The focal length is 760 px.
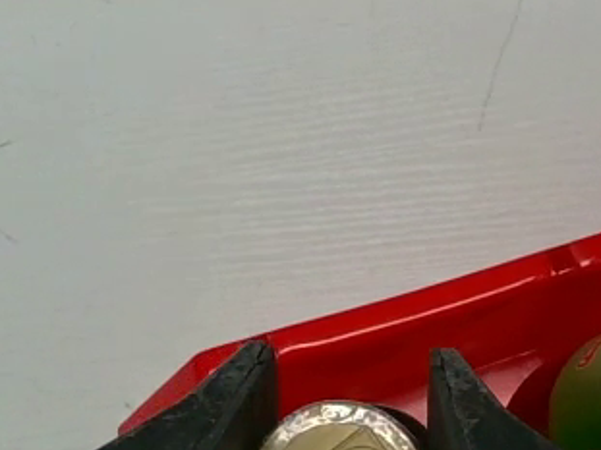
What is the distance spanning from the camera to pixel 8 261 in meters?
0.317

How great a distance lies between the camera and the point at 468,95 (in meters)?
0.324

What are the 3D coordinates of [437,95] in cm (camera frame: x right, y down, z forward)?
(5.9, -5.5, 32.6)

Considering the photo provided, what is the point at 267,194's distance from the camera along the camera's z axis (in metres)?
0.316

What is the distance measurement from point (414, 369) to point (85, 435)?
0.422ft

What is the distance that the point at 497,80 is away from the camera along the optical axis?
1.070 ft

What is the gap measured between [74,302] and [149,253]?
0.034 meters

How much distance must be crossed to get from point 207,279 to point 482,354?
11.6cm

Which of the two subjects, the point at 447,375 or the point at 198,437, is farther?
the point at 447,375

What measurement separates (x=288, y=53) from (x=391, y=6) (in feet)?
0.169

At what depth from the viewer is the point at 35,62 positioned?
0.357 metres

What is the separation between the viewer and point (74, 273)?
311 millimetres

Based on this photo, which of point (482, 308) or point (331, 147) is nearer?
point (482, 308)

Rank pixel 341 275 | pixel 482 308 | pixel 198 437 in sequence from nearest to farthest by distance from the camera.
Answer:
1. pixel 198 437
2. pixel 482 308
3. pixel 341 275

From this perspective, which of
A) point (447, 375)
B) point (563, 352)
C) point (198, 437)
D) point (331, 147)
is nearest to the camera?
point (198, 437)

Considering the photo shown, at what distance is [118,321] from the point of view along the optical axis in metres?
0.301

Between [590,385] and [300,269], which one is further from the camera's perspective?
[300,269]

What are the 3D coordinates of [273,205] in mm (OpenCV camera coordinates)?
(-10, -7, 314)

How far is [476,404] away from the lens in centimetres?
10.6

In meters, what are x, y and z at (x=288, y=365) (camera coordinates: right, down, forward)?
(-0.003, 0.039, 0.209)

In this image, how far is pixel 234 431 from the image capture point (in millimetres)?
107

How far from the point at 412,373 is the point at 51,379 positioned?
14.3 centimetres

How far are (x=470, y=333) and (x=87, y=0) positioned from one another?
24.9 centimetres
